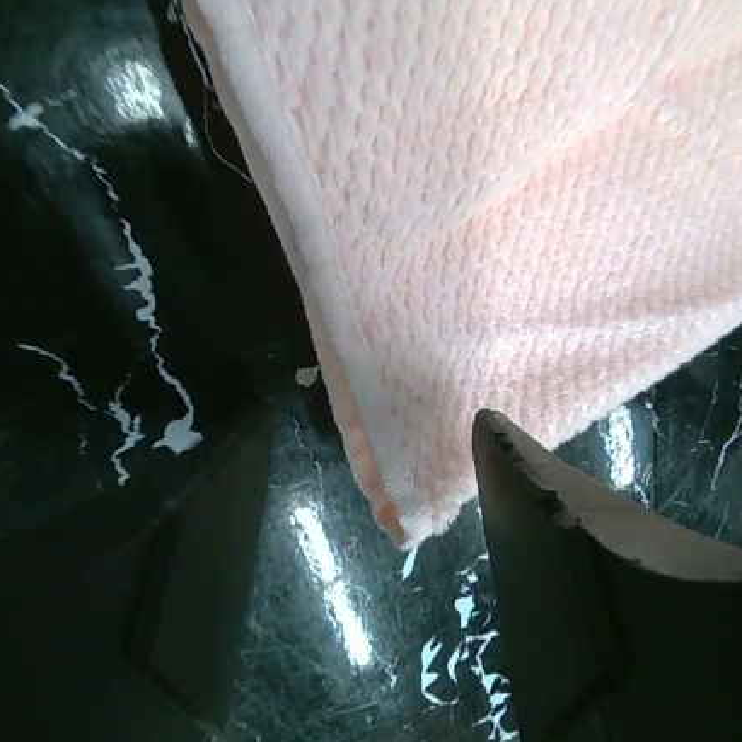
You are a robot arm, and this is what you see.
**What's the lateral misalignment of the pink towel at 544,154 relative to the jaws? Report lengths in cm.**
Something like 3.8 centimetres right.

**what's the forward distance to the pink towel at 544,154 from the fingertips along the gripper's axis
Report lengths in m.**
About 0.043 metres along the axis.

